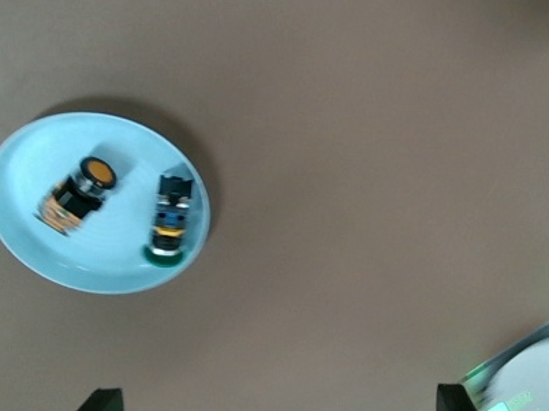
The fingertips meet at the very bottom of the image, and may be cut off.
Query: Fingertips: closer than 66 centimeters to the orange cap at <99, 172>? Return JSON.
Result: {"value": true}
